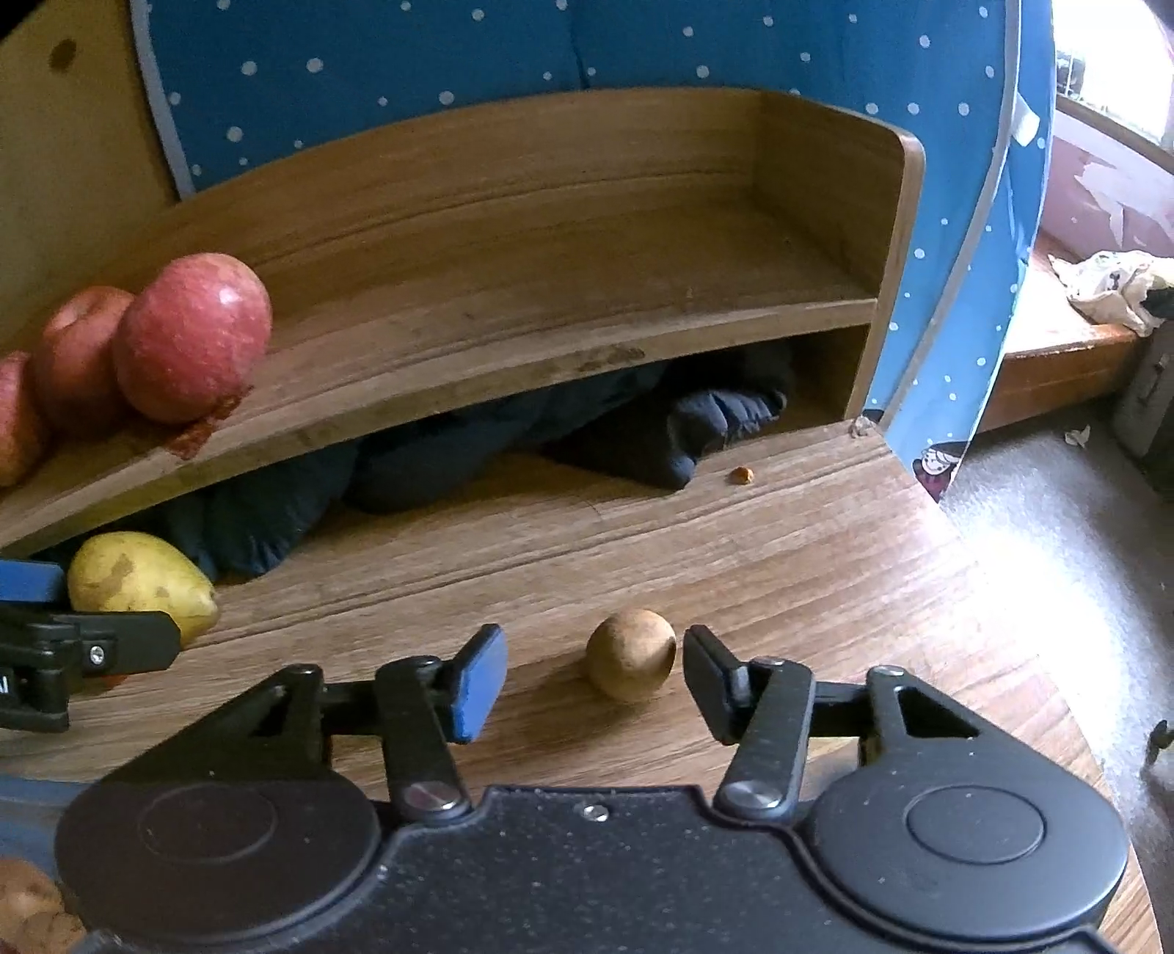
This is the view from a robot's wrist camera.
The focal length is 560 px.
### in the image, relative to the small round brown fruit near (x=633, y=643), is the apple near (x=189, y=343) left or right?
left

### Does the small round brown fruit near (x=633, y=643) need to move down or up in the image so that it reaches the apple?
up

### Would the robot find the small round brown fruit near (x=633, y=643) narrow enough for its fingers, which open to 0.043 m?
yes

